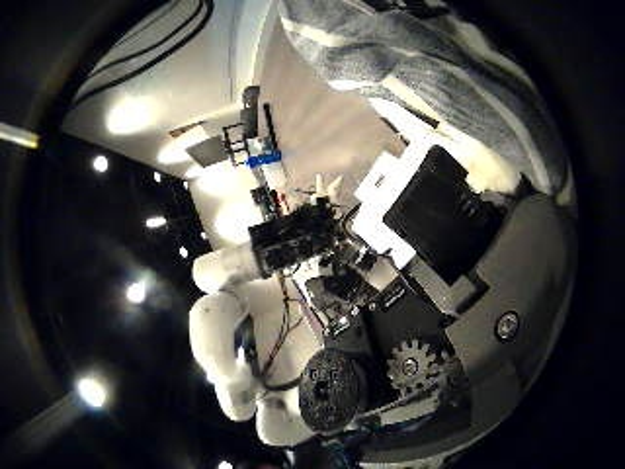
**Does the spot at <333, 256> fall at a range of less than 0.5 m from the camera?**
Yes.

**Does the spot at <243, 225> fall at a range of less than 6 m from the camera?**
Yes.

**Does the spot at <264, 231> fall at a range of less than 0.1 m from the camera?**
No.

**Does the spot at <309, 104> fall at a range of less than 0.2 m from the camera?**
No.

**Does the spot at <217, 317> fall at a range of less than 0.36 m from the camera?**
Yes.

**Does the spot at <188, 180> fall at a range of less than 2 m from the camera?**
No.

